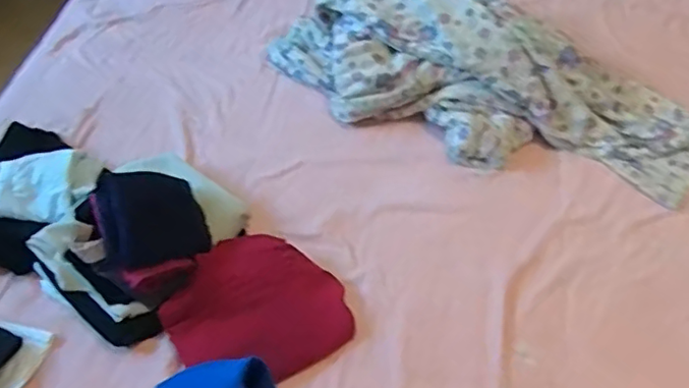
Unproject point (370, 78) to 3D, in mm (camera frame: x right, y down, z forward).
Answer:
(48, -225, 1184)

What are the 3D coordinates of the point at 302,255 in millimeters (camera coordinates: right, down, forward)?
(-72, 102, 985)

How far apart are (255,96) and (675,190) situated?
2.692 feet

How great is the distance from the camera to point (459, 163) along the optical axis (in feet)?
3.854

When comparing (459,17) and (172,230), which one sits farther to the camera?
(459,17)

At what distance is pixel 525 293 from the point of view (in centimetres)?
102.2

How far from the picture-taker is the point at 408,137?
1217 mm

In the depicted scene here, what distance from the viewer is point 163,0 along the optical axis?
1451 millimetres

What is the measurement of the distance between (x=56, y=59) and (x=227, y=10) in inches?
16.57

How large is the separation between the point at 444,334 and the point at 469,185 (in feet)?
1.012

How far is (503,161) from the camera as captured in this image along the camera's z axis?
1.170 meters

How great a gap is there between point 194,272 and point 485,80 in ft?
2.133

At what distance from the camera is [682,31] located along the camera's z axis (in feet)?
4.666

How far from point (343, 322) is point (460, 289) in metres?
0.210

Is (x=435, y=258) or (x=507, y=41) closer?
(x=435, y=258)

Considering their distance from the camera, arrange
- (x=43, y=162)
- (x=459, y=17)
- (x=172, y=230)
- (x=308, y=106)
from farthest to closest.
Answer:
(x=308, y=106) > (x=459, y=17) > (x=43, y=162) > (x=172, y=230)

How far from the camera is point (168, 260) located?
36.31 inches

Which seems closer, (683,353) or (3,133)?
(683,353)

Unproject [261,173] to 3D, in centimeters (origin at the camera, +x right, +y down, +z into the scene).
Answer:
(-16.6, -4.0, 115.8)

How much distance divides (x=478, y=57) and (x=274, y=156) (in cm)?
42.9

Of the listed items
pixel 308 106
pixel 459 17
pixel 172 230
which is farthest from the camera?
pixel 308 106

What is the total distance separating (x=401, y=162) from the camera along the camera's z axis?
1194 millimetres

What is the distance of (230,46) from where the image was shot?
1.355 metres
